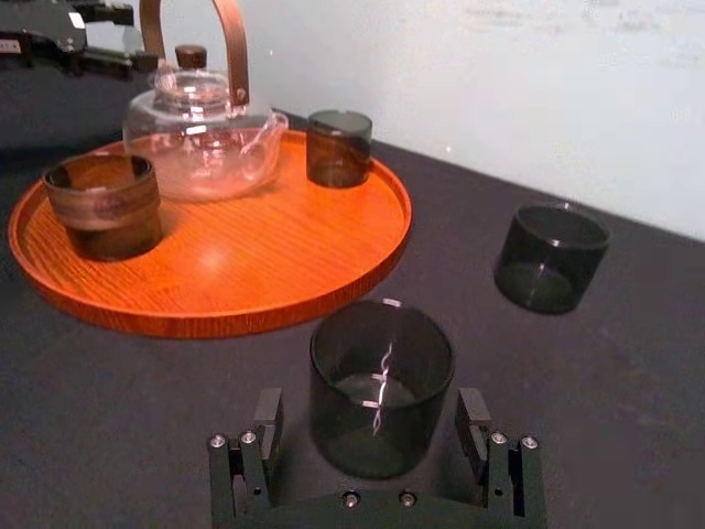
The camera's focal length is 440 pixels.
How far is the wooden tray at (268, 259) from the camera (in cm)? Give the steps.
Physical size: about 29.4 cm
Opposite edges: (31, 281), (410, 204)
Apparent size = sqrt((410 - 31)^2 + (281 - 204)^2) = 387 px
Depth = focal length * physical size / apparent size = 440 * 29.4 / 387 = 33.4 cm
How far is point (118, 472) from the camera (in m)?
0.20
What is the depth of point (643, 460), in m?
0.22
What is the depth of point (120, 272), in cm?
30.8
